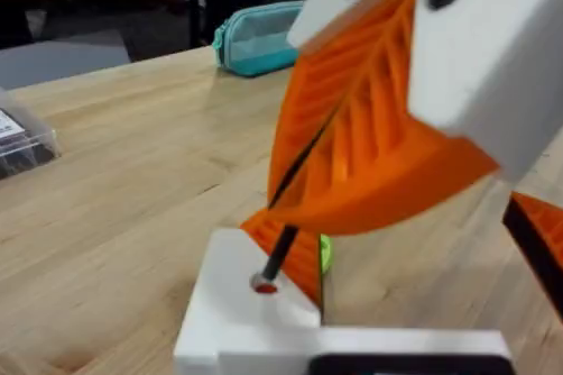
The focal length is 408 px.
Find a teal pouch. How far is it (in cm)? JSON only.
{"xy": [256, 36], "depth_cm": 65.6}
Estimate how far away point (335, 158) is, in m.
0.128
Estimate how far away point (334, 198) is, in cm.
12.2
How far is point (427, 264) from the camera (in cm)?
39.2
